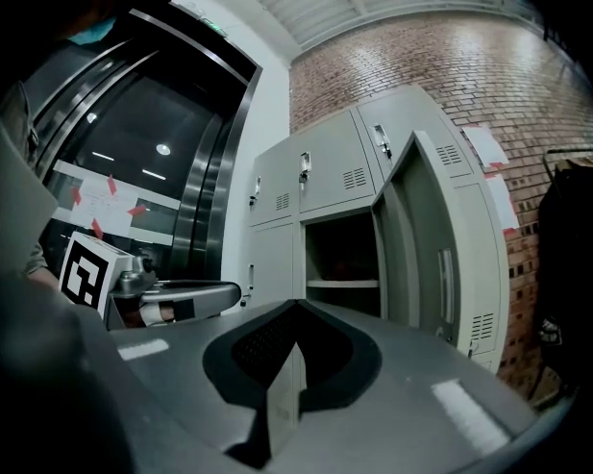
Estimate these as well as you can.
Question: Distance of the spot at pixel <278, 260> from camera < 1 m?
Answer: Yep.

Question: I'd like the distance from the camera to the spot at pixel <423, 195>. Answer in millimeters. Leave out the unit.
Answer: 161

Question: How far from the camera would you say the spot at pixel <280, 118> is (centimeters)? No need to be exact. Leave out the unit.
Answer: 118

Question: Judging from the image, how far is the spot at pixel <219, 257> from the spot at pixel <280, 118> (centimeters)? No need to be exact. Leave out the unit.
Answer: 140

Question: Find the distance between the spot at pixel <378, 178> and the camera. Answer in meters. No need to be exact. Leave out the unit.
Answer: 0.37

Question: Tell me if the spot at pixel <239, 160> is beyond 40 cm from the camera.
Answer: Yep.

